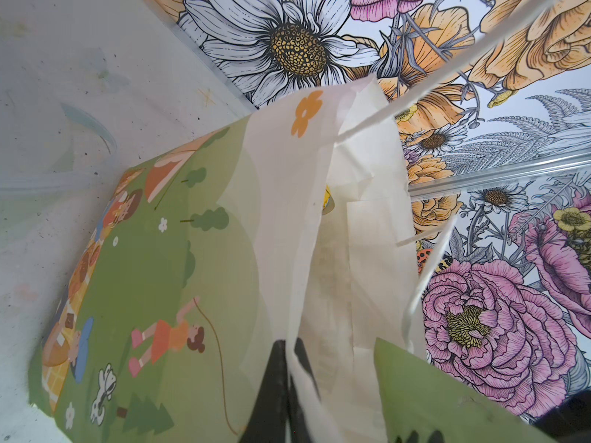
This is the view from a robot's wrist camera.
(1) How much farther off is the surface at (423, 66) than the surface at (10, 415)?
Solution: The surface at (423, 66) sits deeper in the scene than the surface at (10, 415), by 0.253 metres.
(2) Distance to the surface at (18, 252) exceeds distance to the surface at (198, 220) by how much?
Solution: Along the depth axis, the surface at (18, 252) lies beyond the surface at (198, 220) by 0.044 metres.
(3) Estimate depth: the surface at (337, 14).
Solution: The distance between the lens and the surface at (337, 14) is 0.362 metres.
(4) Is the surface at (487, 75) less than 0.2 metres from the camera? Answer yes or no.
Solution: no
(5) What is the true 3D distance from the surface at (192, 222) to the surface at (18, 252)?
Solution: distance from the surface at (192, 222) to the surface at (18, 252) is roughly 0.166 metres
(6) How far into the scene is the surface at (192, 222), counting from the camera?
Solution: Looking through the camera, the surface at (192, 222) is about 0.153 metres away.
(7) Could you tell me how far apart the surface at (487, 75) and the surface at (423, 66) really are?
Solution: The real-world distance between the surface at (487, 75) and the surface at (423, 66) is approximately 0.121 metres.
